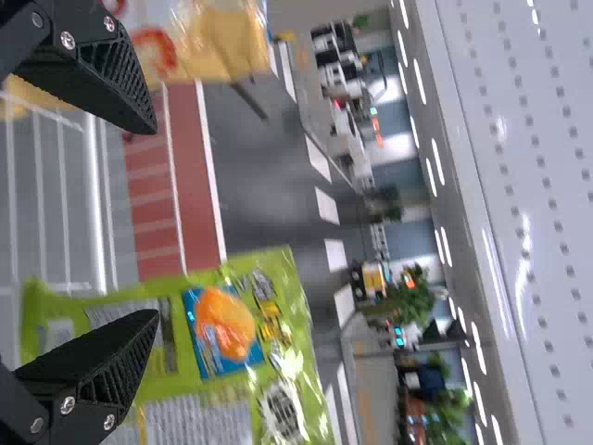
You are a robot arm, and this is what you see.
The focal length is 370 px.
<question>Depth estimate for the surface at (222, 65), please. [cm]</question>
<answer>approx. 29.7 centimeters</answer>
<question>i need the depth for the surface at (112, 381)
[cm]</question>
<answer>approx. 11.5 centimeters</answer>
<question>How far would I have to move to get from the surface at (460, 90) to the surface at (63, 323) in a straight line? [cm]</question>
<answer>approx. 35.2 centimeters</answer>
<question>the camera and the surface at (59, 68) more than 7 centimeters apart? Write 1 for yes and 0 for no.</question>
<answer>1</answer>
